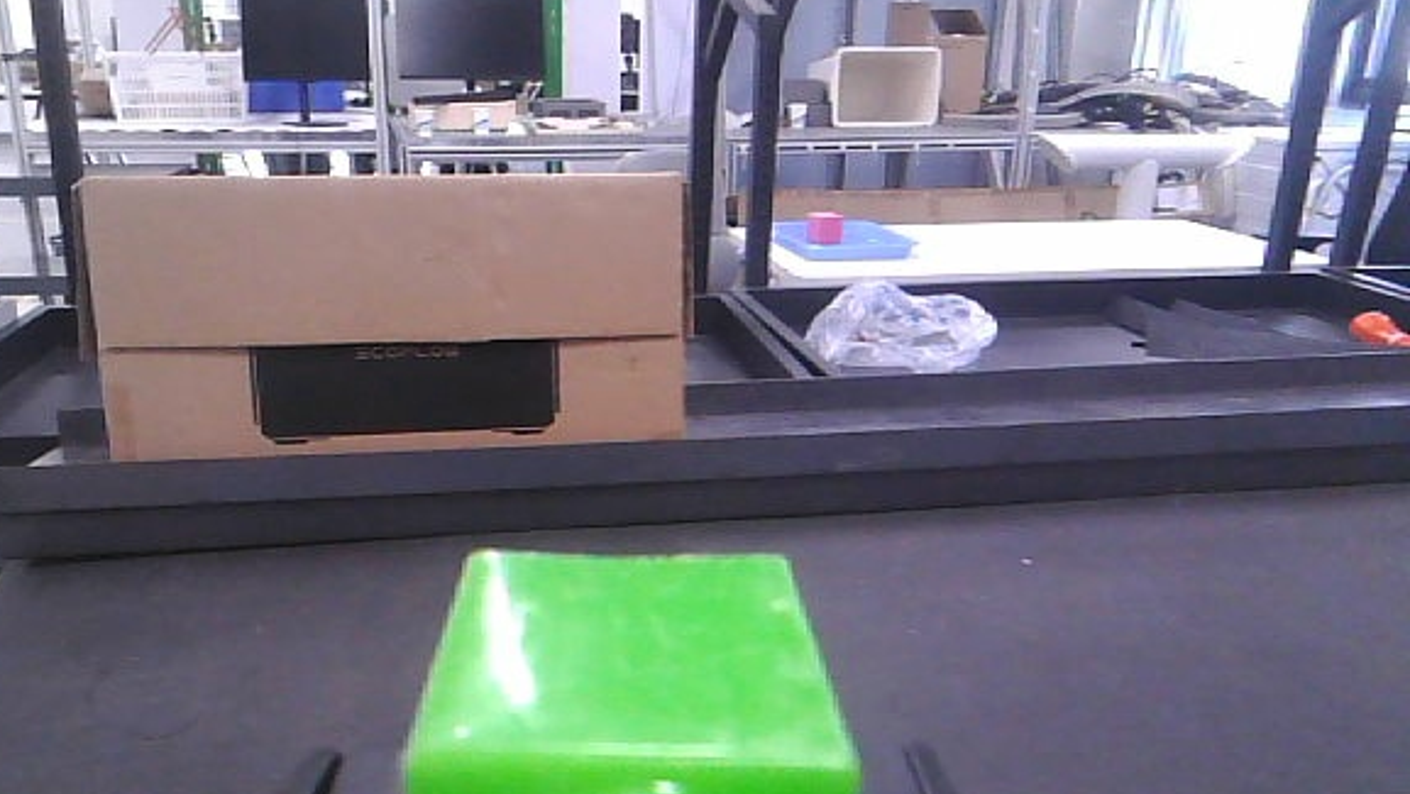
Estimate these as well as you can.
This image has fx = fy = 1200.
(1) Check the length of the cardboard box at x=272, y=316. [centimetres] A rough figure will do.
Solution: 45 centimeters
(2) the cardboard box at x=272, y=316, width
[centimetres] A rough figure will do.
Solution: 21 centimeters
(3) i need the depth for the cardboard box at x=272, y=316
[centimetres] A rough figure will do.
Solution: 90 centimeters
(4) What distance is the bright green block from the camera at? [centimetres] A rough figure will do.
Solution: 9 centimeters
